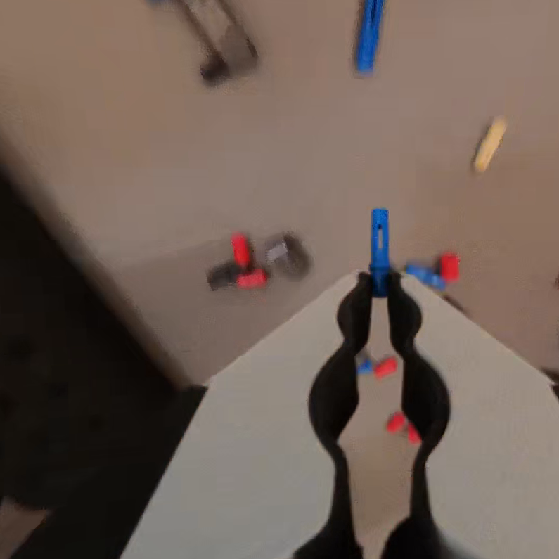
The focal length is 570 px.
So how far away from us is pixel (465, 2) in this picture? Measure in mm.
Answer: About 160 millimeters
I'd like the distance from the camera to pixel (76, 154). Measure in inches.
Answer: About 7.7 inches
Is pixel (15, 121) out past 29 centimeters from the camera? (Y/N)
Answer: N
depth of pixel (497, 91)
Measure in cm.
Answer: About 17.1 centimeters
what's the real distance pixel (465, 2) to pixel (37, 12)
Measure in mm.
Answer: About 115 millimeters
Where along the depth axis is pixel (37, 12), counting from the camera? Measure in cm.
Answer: About 17.4 centimeters
